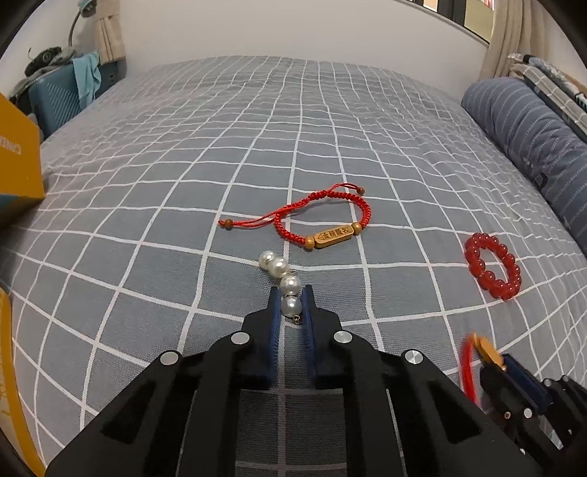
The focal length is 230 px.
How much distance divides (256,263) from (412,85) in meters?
0.878

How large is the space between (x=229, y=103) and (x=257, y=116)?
11.4 centimetres

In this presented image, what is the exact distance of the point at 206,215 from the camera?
0.508 ft

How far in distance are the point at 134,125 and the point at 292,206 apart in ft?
1.297

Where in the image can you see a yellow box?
(16, 160)

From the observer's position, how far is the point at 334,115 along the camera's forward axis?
362 millimetres

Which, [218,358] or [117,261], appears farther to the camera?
[117,261]

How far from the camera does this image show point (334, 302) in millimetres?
116

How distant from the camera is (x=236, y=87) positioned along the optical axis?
1.580ft

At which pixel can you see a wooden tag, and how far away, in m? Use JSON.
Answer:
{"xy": [331, 235], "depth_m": 0.147}

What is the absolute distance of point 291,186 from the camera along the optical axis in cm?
19.0

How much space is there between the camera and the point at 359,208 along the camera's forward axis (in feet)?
0.577

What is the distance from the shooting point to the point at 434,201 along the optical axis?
7.88 inches

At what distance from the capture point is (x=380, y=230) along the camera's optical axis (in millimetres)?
161

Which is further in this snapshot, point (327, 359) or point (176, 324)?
point (176, 324)

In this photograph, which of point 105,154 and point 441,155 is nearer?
point 105,154

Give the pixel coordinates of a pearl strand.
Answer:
[280,274]

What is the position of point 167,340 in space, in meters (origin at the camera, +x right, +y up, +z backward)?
(-0.061, -0.049, -0.091)

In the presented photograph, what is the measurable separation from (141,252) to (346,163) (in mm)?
208

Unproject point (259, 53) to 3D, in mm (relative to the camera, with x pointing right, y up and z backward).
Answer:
(-128, 727, -675)
